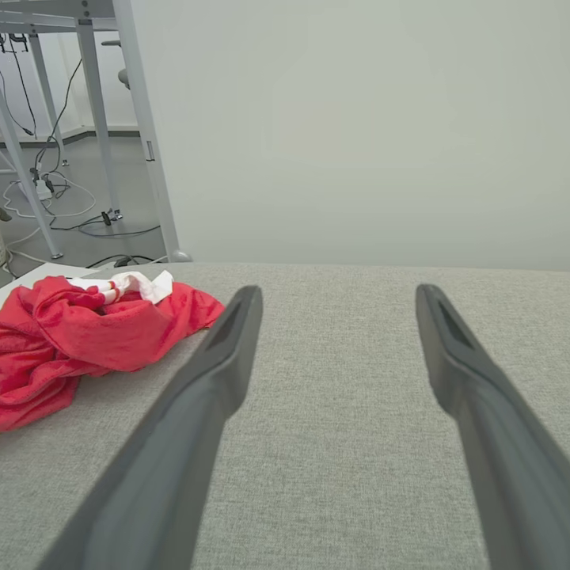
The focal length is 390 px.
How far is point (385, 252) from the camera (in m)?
0.71
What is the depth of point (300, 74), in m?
0.58
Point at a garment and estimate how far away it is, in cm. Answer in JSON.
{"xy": [68, 331], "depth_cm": 24.6}
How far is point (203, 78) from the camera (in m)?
0.60
